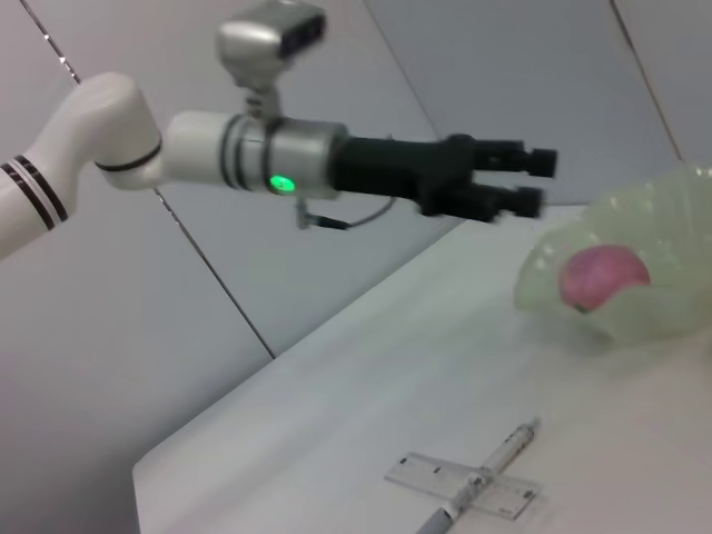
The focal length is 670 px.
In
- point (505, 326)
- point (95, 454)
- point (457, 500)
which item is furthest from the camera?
point (95, 454)

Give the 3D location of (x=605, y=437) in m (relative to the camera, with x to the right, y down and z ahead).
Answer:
(0.155, 0.108, 0.433)

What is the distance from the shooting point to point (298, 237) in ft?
3.051

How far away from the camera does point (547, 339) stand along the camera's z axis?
577mm

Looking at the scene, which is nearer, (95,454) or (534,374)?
(534,374)

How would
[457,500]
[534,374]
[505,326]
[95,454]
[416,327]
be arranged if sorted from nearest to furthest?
1. [457,500]
2. [534,374]
3. [505,326]
4. [416,327]
5. [95,454]

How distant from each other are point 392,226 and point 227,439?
391 mm

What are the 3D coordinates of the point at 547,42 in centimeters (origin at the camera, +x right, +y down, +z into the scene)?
(18.8, -23.1, 69.3)

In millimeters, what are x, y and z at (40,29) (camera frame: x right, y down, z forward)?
(-377, -280, 794)

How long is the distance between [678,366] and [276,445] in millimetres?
386

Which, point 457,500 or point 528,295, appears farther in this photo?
point 528,295

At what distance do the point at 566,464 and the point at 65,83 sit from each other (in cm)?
70.2

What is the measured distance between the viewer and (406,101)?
3.198 feet

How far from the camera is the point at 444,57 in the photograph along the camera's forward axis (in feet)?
2.831

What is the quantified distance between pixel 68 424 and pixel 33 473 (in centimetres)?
6.9

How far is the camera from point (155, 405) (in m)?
0.870

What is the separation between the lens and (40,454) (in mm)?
824

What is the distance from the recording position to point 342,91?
93.8cm

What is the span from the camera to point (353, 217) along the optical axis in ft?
3.149

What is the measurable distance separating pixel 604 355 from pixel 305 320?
0.504 meters

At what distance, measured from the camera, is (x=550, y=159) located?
477mm

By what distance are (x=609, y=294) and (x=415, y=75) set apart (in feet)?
1.764

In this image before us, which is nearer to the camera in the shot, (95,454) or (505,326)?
(505,326)
